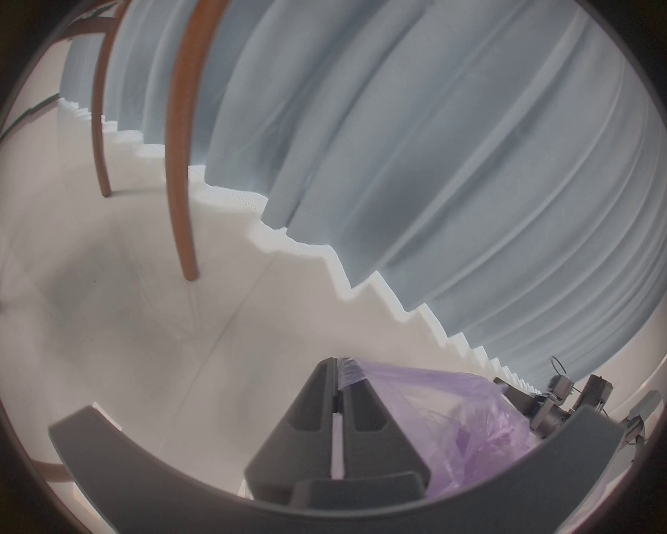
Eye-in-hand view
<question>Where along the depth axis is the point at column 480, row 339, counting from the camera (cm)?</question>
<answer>It's roughly 51.9 centimetres from the lens.</answer>
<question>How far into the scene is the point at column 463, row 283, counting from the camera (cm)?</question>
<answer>Looks like 46.5 centimetres.</answer>
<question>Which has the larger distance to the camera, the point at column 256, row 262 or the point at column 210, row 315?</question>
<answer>The more distant is the point at column 256, row 262.</answer>
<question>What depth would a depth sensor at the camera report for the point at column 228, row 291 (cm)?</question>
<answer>The point at column 228, row 291 sits about 28.9 centimetres away.</answer>
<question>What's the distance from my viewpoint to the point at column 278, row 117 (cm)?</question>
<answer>The point at column 278, row 117 sits about 30.3 centimetres away.</answer>
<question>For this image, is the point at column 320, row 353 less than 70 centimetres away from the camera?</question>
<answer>Yes.</answer>
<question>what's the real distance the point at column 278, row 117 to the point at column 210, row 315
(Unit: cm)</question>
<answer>40.6 centimetres or so.</answer>
